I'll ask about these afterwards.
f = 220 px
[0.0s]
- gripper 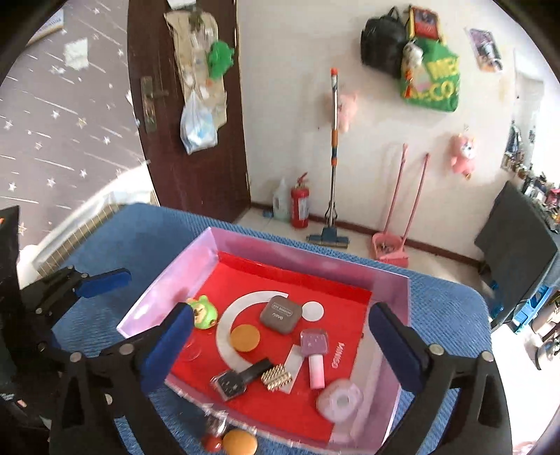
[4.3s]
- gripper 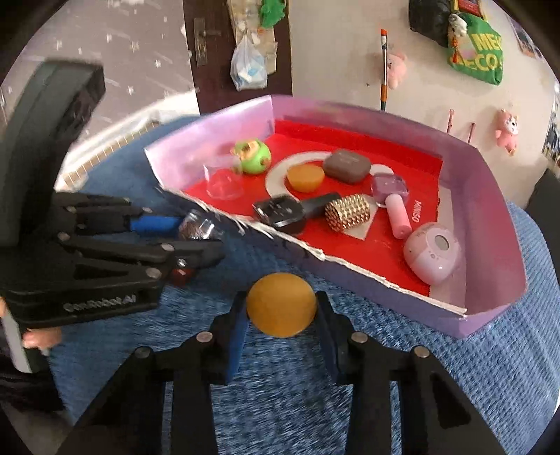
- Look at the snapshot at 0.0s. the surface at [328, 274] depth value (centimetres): 29.1
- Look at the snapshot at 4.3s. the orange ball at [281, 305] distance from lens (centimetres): 10.5
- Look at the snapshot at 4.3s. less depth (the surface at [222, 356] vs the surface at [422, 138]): surface at [222, 356]
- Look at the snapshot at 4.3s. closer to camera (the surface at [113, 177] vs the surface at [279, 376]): surface at [279, 376]
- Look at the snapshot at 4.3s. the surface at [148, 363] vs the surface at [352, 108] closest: surface at [148, 363]
